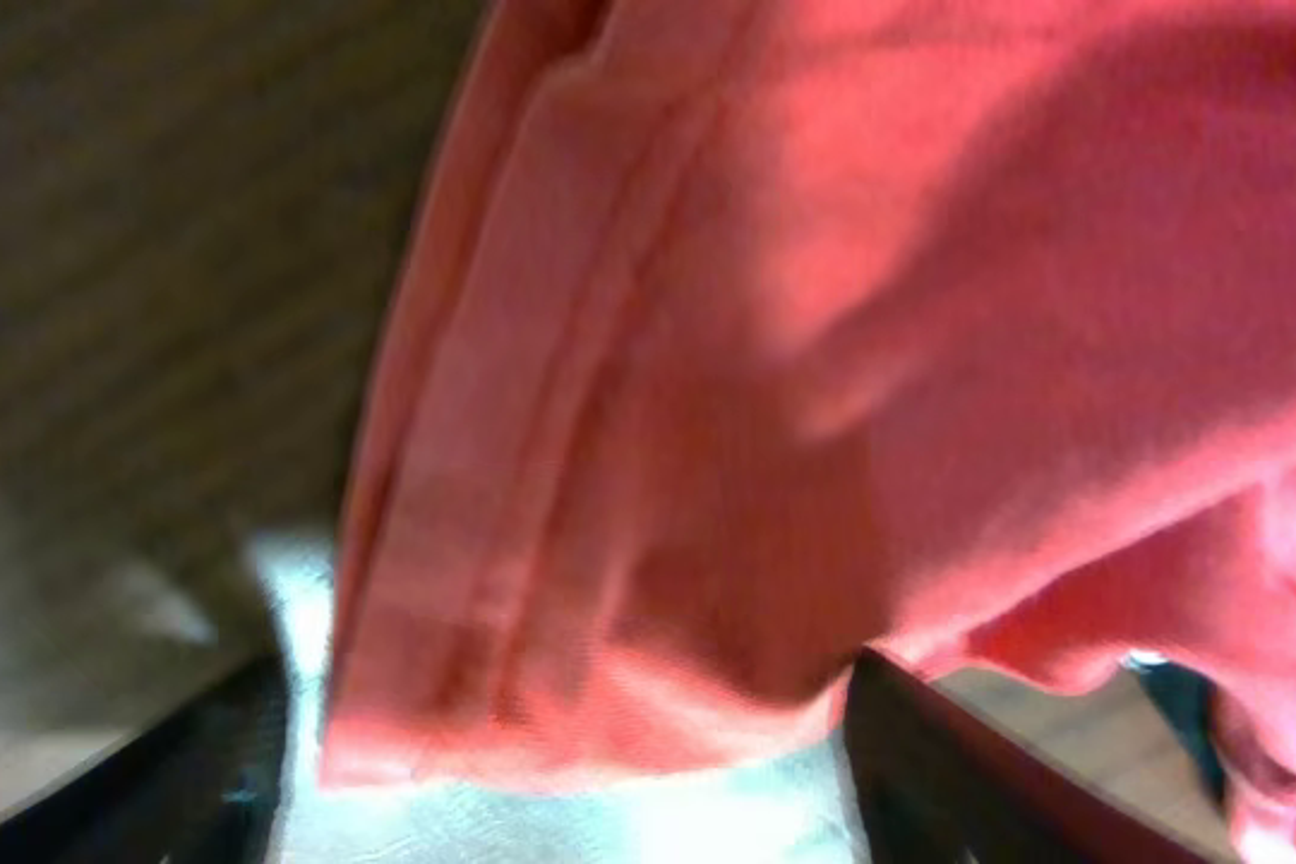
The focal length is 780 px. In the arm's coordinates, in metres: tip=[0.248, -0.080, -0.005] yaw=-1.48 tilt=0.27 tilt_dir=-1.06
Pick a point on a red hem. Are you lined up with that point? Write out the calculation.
Red hem: at (445, 534)
Spot straight below the gripper: (555, 714)
Error right in the image ≈ -0.013 m
Error up in the image ≈ 0.024 m
Image right, in the arm's axes = (cos(yaw), sin(yaw)) = (cos(-1.48), sin(-1.48)) = (0.091, -0.996)
Image up, in the arm's axes = (-sin(yaw), cos(yaw)) = (0.996, 0.091)
Move = error right × image right + error up × image up = -0.013 × (0.091, -0.996) + 0.024 × (0.996, 0.091) = (0.023, 0.015) m
Goal = tip + move = (0.248, -0.080) + (0.023, 0.015) = (0.271, -0.065) m
Length of the move = √(0.023² + 0.015²) = 0.027 m
Lined up (within 0.02 m)? 0.027 ≥ 0.02, so no
